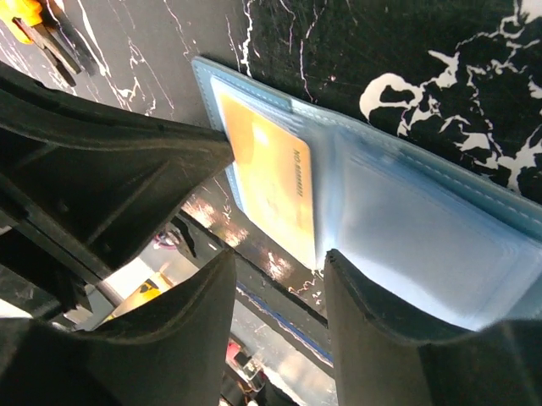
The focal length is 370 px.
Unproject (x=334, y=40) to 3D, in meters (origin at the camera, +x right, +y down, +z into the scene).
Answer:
(0.019, -0.047, 0.106)

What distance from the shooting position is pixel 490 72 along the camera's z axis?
82 millimetres

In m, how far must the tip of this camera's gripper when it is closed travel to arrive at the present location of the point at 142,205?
0.067

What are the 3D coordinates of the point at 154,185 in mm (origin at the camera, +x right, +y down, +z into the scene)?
(-52, -8, 165)

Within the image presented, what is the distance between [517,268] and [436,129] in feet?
0.147

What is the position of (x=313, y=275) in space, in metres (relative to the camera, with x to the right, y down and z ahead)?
(0.028, 0.047, 0.236)

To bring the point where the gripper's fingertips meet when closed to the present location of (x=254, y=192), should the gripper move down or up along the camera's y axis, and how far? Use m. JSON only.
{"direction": "up", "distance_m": 0.026}

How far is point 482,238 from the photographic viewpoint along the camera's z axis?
102mm

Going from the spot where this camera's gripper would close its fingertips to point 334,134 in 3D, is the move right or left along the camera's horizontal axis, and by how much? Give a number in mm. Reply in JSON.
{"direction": "right", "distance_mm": 18}

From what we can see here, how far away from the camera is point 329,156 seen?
13.2 cm

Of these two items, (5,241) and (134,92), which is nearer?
(5,241)

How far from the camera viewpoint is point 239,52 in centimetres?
14.0

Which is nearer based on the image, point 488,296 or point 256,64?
point 488,296

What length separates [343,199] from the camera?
5.45 inches

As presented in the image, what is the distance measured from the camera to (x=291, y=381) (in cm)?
60.6

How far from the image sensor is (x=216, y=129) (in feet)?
0.625

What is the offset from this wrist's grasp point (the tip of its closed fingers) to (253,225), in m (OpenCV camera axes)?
(-0.015, -0.005, 0.101)

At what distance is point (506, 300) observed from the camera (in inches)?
4.21

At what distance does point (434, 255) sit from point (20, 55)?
0.432 meters

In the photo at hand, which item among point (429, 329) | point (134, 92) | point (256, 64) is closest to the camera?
point (429, 329)

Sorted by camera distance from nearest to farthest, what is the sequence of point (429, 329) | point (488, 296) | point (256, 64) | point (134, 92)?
point (429, 329)
point (488, 296)
point (256, 64)
point (134, 92)

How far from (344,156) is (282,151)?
0.099ft

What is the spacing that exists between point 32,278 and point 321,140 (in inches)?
4.31

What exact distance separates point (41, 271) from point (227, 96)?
9.7 cm

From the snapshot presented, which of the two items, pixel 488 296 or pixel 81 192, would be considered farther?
pixel 81 192

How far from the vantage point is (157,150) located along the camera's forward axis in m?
0.155
